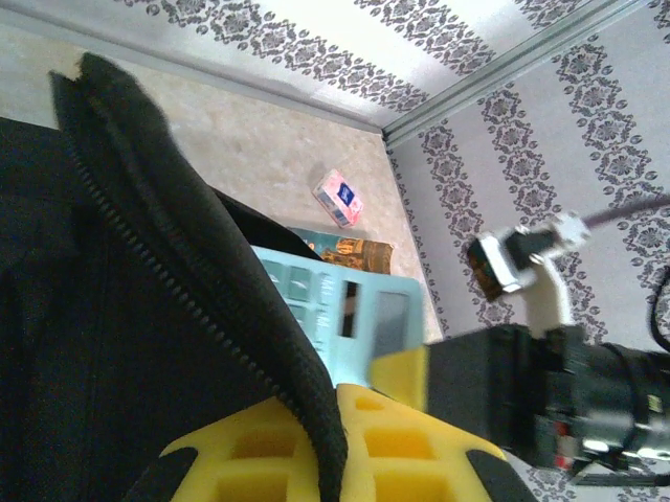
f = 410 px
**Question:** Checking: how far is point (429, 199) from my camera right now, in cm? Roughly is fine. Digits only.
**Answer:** 85

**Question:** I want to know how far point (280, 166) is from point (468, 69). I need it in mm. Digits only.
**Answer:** 410

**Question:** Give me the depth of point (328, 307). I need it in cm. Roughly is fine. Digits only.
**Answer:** 23

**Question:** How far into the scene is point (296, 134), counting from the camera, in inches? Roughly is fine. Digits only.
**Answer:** 24

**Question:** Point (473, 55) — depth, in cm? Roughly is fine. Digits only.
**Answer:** 69

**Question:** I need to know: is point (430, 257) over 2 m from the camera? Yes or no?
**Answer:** No.

